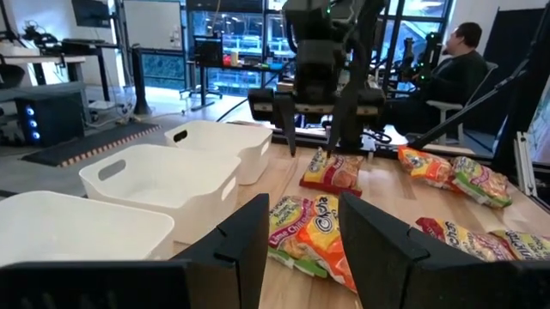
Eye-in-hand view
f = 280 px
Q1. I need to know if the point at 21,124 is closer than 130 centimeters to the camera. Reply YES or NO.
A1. NO

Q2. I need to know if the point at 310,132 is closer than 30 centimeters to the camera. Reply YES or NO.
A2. NO

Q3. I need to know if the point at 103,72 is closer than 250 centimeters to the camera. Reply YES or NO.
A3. NO

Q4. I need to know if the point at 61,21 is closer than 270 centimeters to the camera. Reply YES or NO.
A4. NO

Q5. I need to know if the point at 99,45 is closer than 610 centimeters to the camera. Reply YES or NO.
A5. YES

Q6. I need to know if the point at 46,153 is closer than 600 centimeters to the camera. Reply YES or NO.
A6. YES

